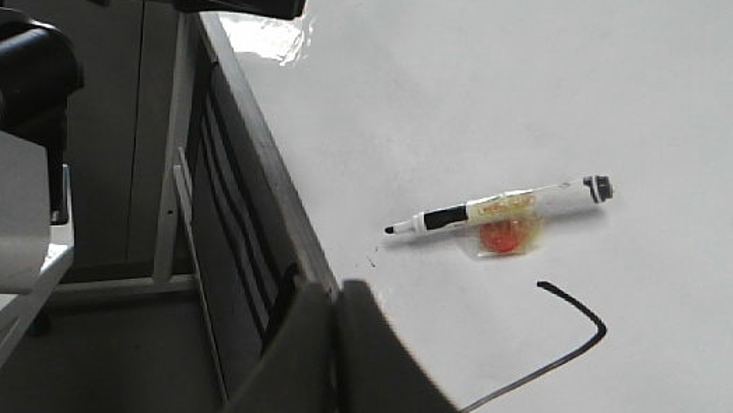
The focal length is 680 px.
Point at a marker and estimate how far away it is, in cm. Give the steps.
Location: (567, 198)
Opposite edges: (385, 231), (612, 188)
Apparent size = √((612 − 385)² + (231 − 188)²) = 231 px
Actual size ≈ 13.9 cm
Distance from the camera = focal length × actual size / apparent size = 680 × 13.9 / 231 = 40.9 cm
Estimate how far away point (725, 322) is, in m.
0.326
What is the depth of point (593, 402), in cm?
33.3
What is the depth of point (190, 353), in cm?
135.5
